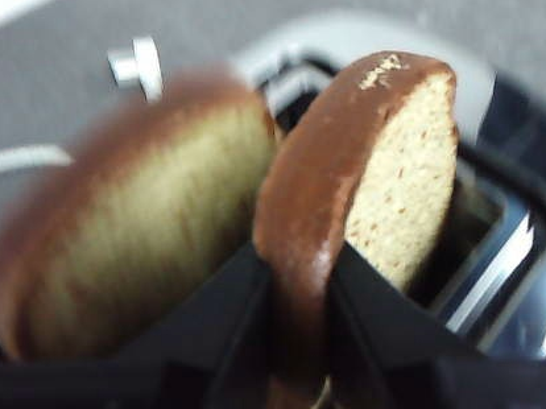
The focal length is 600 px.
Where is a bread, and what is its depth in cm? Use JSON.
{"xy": [121, 232], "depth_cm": 17.0}
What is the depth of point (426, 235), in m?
0.19
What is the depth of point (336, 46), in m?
0.26
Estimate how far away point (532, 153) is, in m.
0.21
